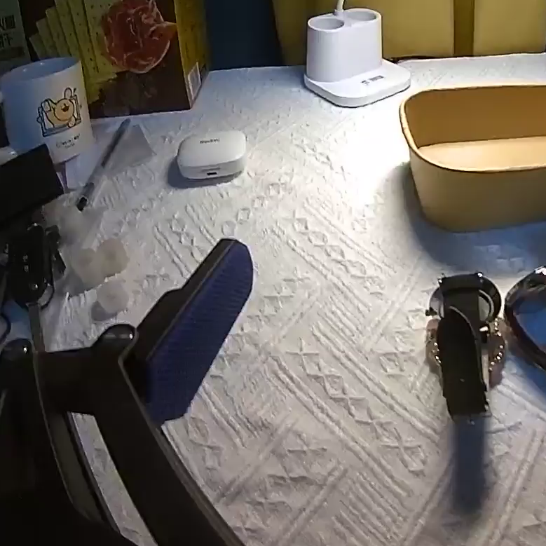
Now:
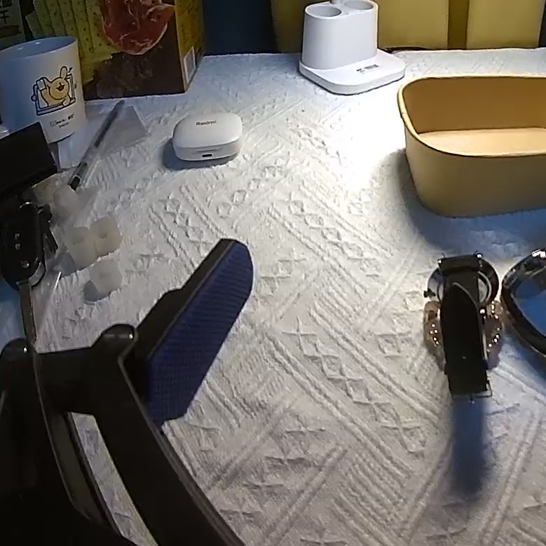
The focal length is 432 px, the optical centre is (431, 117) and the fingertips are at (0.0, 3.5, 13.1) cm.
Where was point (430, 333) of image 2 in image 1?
[432, 352]
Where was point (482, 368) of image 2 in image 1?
[480, 390]
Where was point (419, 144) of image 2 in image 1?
[421, 159]
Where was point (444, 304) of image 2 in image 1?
[442, 327]
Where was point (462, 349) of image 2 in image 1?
[460, 372]
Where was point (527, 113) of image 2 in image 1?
[533, 122]
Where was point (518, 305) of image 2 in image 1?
[520, 322]
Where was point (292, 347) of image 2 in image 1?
[295, 367]
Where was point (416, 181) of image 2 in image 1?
[420, 196]
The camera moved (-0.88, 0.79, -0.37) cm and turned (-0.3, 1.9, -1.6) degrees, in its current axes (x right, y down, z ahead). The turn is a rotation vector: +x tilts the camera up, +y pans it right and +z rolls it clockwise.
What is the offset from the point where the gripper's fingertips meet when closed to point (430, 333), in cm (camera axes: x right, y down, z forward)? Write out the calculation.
Match in image 1: (432, 352)
Lens distortion: large, but it has little effect on this depth
Without the rotation = (432, 352) rotated by (0.3, -1.9, 1.6) degrees = (411, 349)
Disparity in x = 411 − 430 = -19 px
Pixels from centre = 411 − 431 = -20 px
Depth = (focal length × move right − pixels from centre × move ahead) / disparity = (432 × (-0.88) − (-20) × (-0.37)) / (-19) = (-380.16 − 7.4) / (-19) = -387.56 / (-19) = 20.4 cm
Right of the camera ≈ -0.1 cm
Down from the camera ≈ 11.2 cm
Offset = (right, down, depth) − fingertips = (-0.1, 11.2, 20.4) − (0.0, 3.5, 13.1) = (-0.1, 7.7, 7.3) cm
Would the fingertips close on that exact spot? no
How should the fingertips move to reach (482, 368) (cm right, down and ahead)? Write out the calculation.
Match in image 1: (480, 390)
Lens distortion: large, but it has little effect on this depth
Without the rotation = (480, 390) rotated by (0.3, -1.9, 1.6) degrees = (458, 387)
Disparity in x = 458 − 482 = -24 px
Pixels from centre = 458 − 431 = 27 px
Depth = (focal length × move right − pixels from centre × move ahead) / disparity = (432 × (-0.88) − 27 × (-0.37)) / (-24) = (-380.16 − (-9.99)) / (-24) = -370.17 / (-24) = 15.4 cm
Right of the camera ≈ 2.1 cm
Down from the camera ≈ 10.2 cm
Offset = (right, down, depth) − fingertips = (2.1, 10.2, 15.4) − (0.0, 3.5, 13.1) = (2.1, 6.7, 2.3) cm
Would the fingertips close on that exact spot? no
